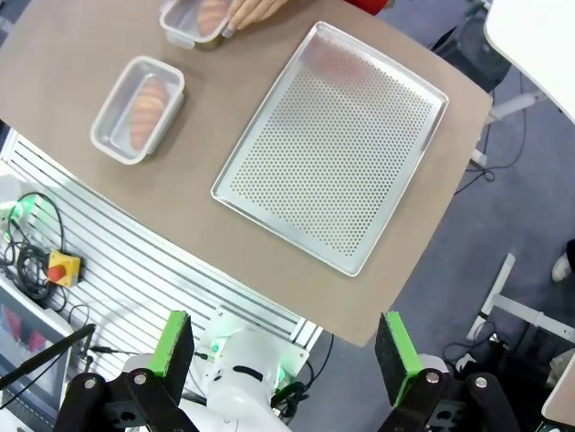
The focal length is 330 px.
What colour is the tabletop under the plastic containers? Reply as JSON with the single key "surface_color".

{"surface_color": "brown"}

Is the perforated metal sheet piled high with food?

No, the perforated metal sheet is empty.

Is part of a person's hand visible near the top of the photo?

Yes, a hand is visible.

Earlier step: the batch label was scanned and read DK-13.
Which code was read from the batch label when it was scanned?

DK-13

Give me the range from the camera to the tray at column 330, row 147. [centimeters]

59.0 cm

